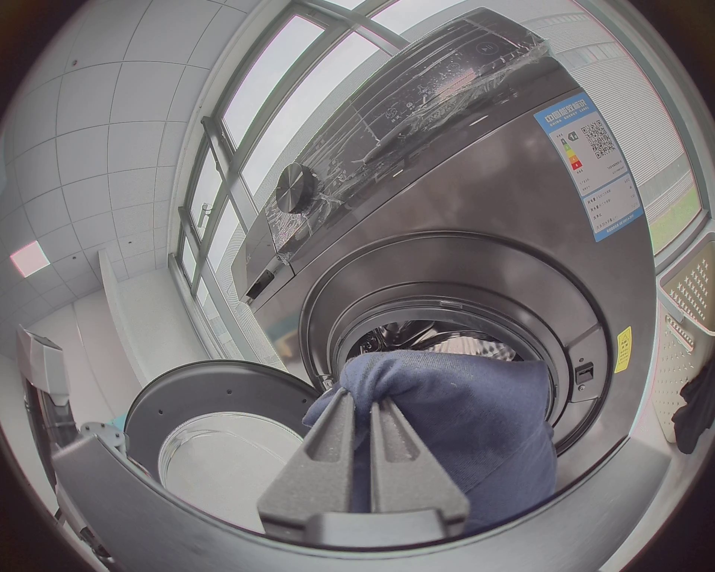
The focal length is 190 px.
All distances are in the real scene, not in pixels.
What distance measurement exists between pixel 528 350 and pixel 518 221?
125 mm

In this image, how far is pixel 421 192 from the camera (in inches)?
5.87

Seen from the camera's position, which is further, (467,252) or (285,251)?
(285,251)

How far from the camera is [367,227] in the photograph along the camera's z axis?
0.186 metres

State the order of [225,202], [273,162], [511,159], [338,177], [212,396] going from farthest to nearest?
[225,202] → [273,162] → [212,396] → [338,177] → [511,159]

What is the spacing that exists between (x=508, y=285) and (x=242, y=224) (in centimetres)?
163.7

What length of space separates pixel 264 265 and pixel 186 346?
3934mm

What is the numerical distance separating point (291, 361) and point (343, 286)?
0.784 feet

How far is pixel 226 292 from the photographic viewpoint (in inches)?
86.58

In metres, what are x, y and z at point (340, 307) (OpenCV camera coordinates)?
(-0.022, 0.028, 0.251)

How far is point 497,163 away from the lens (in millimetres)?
111

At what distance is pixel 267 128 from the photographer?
3.706 feet

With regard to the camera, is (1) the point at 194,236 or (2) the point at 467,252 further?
(1) the point at 194,236

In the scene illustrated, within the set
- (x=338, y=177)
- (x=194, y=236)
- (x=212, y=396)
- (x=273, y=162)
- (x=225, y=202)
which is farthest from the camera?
(x=194, y=236)

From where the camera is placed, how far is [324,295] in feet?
0.838

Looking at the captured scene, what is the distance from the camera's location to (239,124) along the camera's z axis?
1.245 metres

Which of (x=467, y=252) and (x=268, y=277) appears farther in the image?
(x=268, y=277)

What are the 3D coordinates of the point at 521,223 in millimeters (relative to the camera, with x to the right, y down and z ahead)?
(127, -48, 118)

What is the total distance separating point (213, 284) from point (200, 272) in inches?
12.92

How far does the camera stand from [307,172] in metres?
0.192

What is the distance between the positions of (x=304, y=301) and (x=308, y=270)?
0.054 metres

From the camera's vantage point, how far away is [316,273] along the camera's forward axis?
24.3 centimetres

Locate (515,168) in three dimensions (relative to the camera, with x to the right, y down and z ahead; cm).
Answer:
(11.8, -8.8, 10.5)
